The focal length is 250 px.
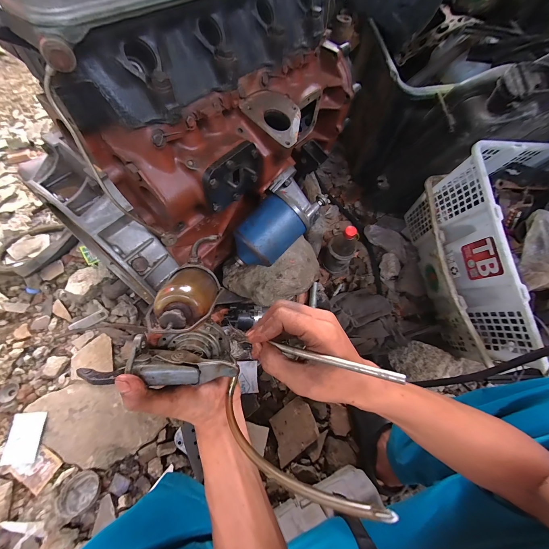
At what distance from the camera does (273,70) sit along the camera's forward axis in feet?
1.369

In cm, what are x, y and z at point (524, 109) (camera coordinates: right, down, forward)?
(46.6, -30.7, 46.7)

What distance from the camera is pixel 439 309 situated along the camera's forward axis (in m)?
0.680

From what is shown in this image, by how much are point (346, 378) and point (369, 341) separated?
1.538 feet

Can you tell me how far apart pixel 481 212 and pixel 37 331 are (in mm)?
1138

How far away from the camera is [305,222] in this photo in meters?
0.504

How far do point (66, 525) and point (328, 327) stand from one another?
0.760 meters

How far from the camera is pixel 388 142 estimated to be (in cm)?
74.2

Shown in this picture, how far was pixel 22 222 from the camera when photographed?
31.91 inches

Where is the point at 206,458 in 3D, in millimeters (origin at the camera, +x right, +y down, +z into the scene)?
(-72, 196, 267)

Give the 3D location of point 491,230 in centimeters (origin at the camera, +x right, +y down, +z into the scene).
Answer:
(42.7, -8.6, 49.1)

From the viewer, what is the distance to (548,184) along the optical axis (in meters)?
0.556

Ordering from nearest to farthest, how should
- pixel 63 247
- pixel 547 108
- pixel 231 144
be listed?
pixel 231 144 < pixel 547 108 < pixel 63 247

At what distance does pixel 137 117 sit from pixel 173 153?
6.1cm

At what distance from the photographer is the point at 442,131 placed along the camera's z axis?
55.0cm

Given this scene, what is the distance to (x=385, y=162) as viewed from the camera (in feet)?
2.573

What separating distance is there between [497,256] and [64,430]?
3.337 ft

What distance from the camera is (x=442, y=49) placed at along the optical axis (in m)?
0.742

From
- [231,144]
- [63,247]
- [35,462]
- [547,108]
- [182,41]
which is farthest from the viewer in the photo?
[63,247]

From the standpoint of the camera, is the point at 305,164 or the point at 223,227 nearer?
the point at 223,227

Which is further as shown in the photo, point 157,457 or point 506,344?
point 157,457

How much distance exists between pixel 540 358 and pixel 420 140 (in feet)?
1.755

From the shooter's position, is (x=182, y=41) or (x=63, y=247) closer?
(x=182, y=41)
